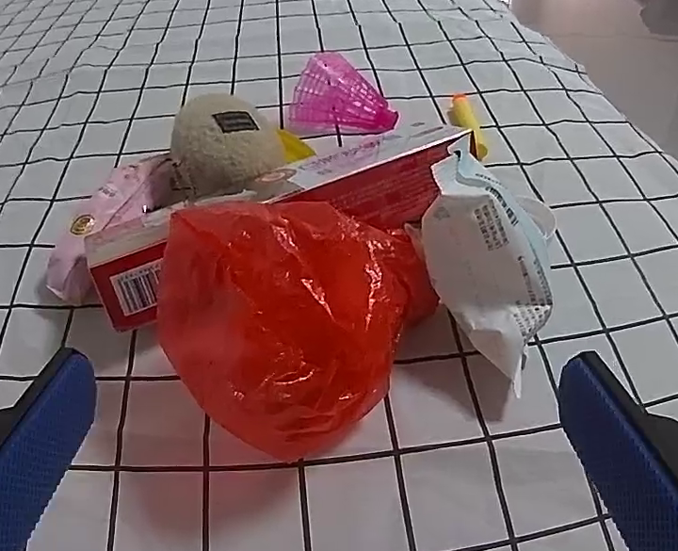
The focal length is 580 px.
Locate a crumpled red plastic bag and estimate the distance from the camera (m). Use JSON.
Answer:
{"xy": [282, 326], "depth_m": 0.183}

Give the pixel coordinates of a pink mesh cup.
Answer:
(337, 93)

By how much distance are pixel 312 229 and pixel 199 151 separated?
144 millimetres

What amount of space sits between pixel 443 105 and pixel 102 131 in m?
0.27

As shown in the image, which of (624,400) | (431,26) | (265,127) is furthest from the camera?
(431,26)

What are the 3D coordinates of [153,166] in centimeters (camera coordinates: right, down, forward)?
(-11.7, -6.7, 34.6)

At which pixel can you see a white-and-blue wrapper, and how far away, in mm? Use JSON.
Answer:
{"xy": [492, 269], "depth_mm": 237}

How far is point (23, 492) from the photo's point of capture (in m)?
0.08

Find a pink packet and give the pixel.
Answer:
(105,213)

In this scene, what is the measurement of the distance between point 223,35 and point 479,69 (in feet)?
0.83

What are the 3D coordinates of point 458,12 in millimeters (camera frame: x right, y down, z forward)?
(129, -275, 558)

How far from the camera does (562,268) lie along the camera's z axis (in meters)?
0.31

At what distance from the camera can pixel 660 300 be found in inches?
11.26

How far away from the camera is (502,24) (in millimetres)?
528

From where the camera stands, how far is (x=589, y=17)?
244.5cm

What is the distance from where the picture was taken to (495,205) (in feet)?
0.74

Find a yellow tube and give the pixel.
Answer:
[470, 119]

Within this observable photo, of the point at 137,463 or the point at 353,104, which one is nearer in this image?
the point at 137,463

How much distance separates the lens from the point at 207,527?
213 mm

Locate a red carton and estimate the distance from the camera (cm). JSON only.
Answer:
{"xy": [328, 175], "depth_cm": 28.9}

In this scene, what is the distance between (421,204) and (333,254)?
0.429ft

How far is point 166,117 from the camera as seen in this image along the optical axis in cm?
42.2
